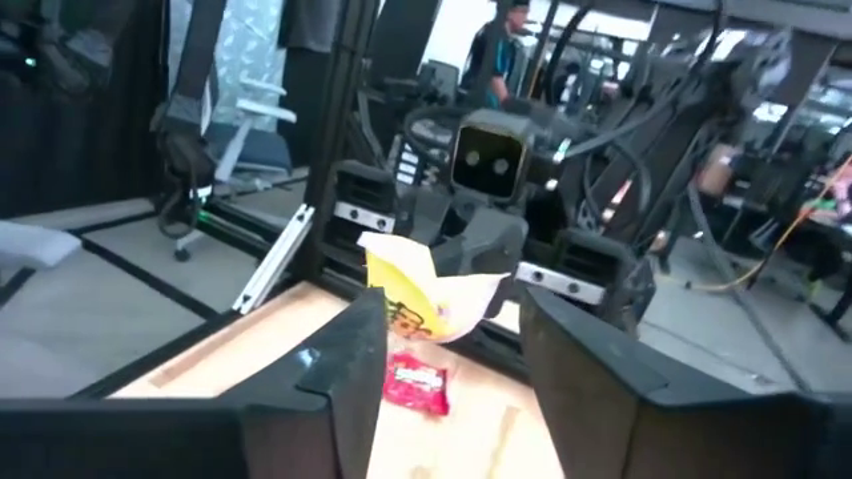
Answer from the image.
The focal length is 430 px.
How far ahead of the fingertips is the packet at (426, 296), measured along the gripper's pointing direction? 5.5 cm
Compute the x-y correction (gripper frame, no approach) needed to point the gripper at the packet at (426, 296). 1.0 cm to the left, 2.6 cm down
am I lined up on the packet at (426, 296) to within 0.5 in no
